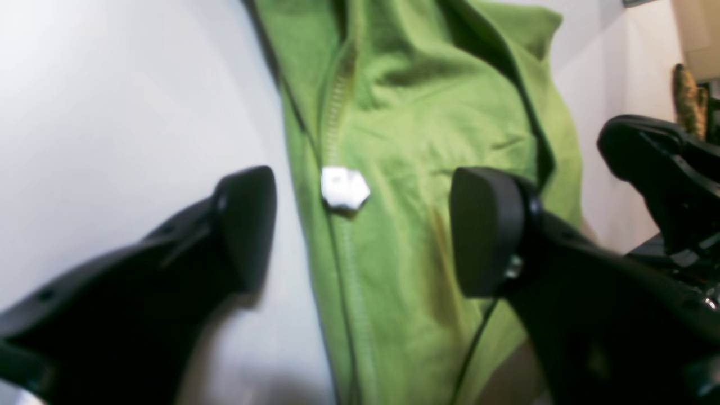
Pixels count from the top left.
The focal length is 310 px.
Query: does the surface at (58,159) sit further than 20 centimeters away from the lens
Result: No.
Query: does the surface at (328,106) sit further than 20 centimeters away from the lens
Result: No.
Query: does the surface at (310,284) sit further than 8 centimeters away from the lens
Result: Yes.
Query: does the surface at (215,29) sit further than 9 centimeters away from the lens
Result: Yes.
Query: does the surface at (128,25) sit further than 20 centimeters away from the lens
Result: No.
